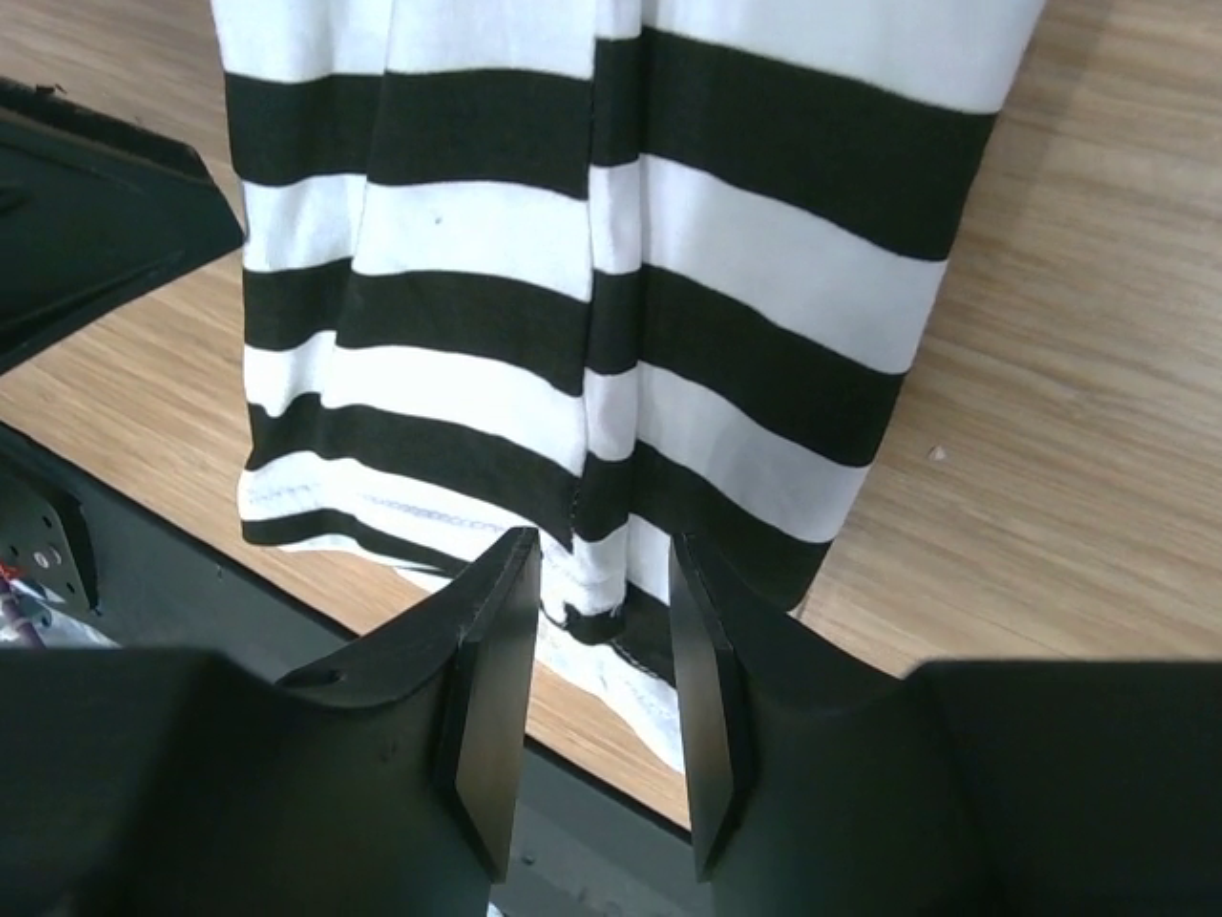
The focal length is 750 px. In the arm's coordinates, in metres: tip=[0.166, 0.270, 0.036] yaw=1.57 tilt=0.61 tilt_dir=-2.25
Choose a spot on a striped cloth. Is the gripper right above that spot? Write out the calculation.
Striped cloth: at (596, 262)
Spot straight below the gripper: (625, 521)
Error right in the picture ≈ -0.006 m
Error up in the picture ≈ 0.054 m
Picture right, in the arm's axes = (cos(yaw), sin(yaw)) = (cos(1.57), sin(1.57)) = (0.001, 1.000)
Picture up, in the arm's axes = (-sin(yaw), cos(yaw)) = (-1.000, 0.001)
Move = error right × picture right + error up × picture up = -0.006 × (0.001, 1.000) + 0.054 × (-1.000, 0.001) = (-0.054, -0.006) m
New position = tip + move = (0.166, 0.270) + (-0.054, -0.006) = (0.112, 0.264) m
Distance to move = √((-0.054)² + (-0.006)²) = 0.054 m
Lined up (within 0.02 m)? 0.054 ≥ 0.02, so no
